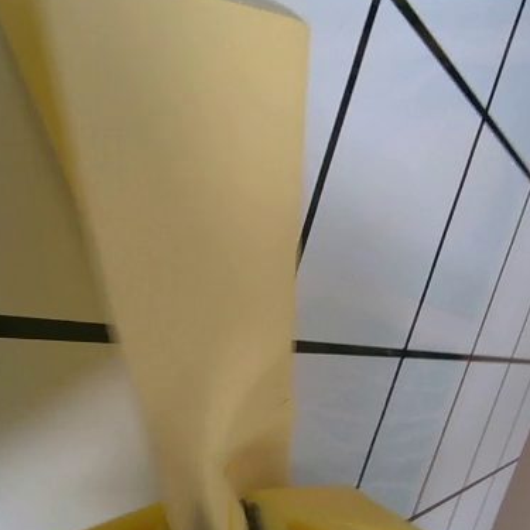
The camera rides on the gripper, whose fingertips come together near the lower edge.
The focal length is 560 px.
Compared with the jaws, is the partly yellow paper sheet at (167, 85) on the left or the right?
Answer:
Left.
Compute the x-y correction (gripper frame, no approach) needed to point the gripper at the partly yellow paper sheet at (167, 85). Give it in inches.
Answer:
Left by 0.4 inches and up by 2.6 inches.
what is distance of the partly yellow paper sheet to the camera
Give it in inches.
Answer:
About 4.0 inches.
